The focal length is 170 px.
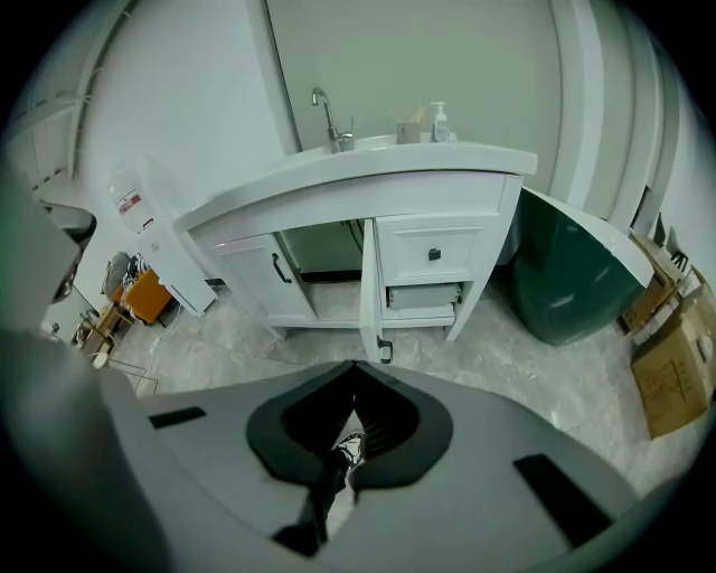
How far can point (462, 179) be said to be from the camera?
0.925 feet

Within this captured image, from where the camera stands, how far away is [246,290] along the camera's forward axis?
0.624 meters

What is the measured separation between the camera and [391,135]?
1.912 feet

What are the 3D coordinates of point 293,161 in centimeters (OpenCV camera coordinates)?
(-29.2, -54.6, 65.1)

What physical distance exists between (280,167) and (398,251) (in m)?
0.692

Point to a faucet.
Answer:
[327,118]

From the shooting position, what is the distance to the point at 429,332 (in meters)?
0.808

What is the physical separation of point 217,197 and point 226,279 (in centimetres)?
37.7

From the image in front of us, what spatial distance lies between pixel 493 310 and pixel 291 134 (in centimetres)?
145.0

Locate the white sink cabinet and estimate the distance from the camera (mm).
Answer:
(436, 252), 393 mm

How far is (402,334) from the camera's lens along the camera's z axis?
0.830 m

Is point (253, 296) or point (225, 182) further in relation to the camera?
point (225, 182)

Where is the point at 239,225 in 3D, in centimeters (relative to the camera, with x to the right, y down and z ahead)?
(-33.3, -15.8, 41.0)

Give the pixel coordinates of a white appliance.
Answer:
(169, 241)

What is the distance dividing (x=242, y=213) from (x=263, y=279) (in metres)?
0.258

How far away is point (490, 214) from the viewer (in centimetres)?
31.5

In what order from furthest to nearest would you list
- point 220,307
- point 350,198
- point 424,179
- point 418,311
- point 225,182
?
point 220,307, point 225,182, point 418,311, point 350,198, point 424,179

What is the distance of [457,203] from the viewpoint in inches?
12.56

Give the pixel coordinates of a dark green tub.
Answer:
(565,281)

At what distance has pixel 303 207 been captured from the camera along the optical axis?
366 mm

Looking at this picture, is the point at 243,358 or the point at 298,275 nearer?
the point at 298,275
